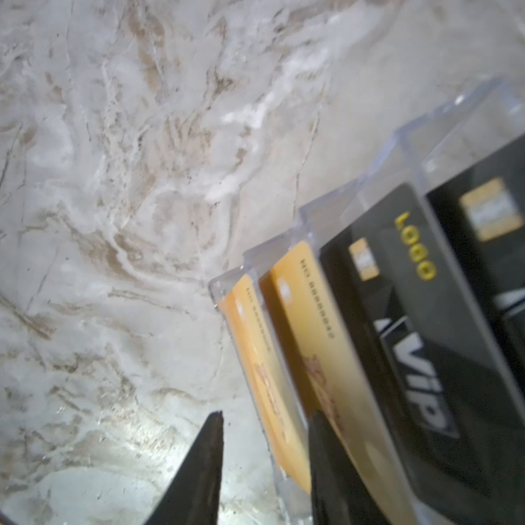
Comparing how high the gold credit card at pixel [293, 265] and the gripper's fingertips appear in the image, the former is higher.
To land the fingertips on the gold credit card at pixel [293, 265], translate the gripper 9 millimetres right, 41 millimetres up and 28 millimetres forward.
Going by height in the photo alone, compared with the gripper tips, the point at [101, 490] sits lower.
